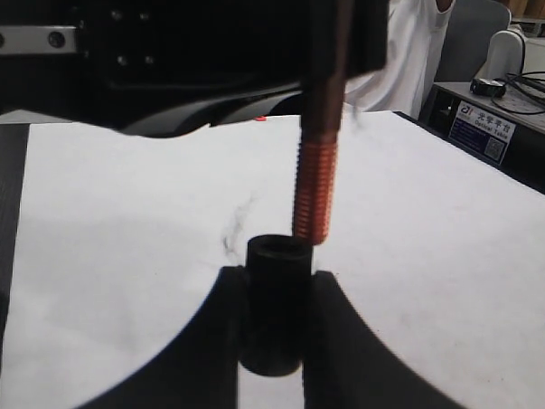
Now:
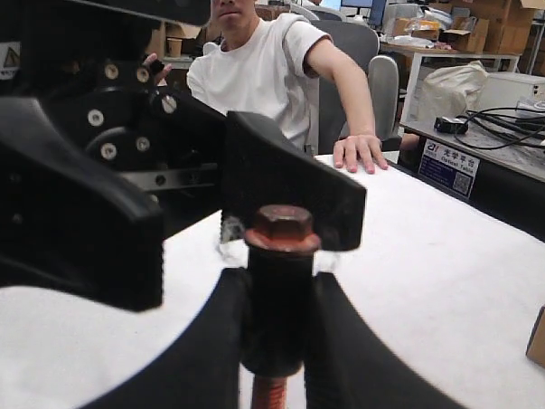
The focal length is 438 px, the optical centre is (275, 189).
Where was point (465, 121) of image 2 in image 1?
[503, 84]
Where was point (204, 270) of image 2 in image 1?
[224, 218]
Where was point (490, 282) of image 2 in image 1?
[516, 249]
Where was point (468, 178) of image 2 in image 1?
[502, 144]
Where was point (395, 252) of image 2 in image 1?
[419, 213]
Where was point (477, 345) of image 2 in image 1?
[499, 310]
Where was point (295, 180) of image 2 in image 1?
moved
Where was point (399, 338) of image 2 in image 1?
[419, 298]
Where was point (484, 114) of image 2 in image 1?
[524, 78]
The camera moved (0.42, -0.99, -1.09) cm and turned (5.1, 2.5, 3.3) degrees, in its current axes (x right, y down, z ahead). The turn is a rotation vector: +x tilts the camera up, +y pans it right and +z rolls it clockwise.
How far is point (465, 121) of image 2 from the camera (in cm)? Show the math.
In image 1: (503, 84)
Lens distortion: small
Corrected for the turn = (503, 84) rotated by (-5.1, -2.5, -3.3) degrees = (470, 114)
Disparity in y = 114 - 121 = -7 px, too small to triangulate
Estimated depth ≈ 75.7 cm
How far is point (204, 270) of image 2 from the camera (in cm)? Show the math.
In image 1: (224, 218)
Lens distortion: small
Corrected for the turn = (224, 218) rotated by (-5.1, -2.5, -3.3) degrees = (207, 261)
Disparity in y = 261 - 270 = -9 px, too small to triangulate
Estimated depth ≈ 43.8 cm
